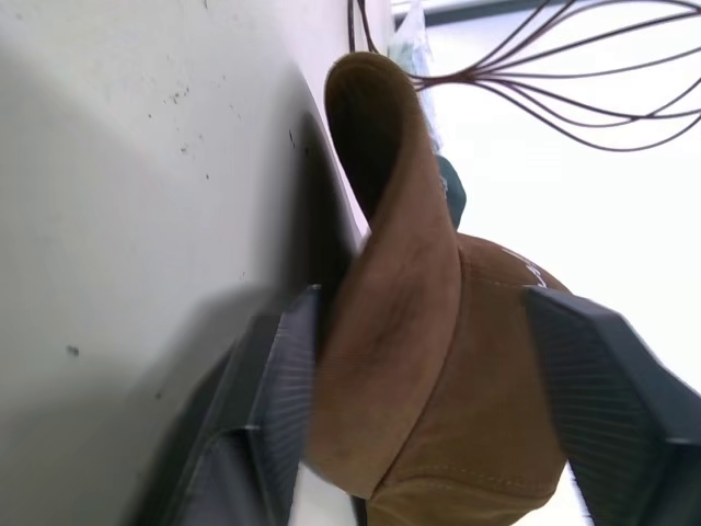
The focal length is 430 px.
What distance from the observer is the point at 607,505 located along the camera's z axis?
7.0 cm

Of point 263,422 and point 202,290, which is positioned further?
point 202,290

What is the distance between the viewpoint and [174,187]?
3.36 inches

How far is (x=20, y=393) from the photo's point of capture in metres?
0.05

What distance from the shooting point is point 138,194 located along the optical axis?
7.6cm

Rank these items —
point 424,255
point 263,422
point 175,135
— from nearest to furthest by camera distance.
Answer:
point 263,422, point 175,135, point 424,255

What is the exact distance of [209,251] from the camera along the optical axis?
95mm

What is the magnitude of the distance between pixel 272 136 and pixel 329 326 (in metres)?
0.06

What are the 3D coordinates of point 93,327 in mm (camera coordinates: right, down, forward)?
(-38, 10, 64)

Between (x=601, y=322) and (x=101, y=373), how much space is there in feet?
0.27

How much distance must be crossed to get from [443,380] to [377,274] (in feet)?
0.24

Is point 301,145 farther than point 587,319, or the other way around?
point 301,145

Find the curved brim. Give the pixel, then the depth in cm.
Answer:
(400, 274), 11.7 cm

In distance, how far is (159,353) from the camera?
7.5 cm

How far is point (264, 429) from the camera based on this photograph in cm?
6.3

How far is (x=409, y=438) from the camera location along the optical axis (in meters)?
0.15

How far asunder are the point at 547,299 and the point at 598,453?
31 millimetres

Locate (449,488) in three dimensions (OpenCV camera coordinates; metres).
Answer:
(0.041, 0.089, 0.168)
